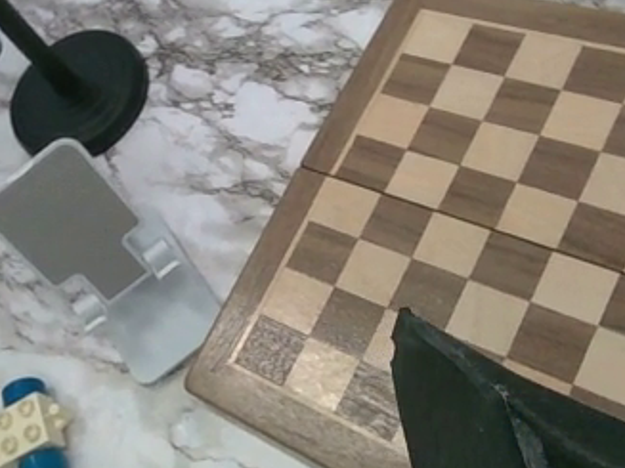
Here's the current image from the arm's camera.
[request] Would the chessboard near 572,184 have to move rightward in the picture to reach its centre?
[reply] No
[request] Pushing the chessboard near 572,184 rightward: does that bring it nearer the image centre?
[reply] No
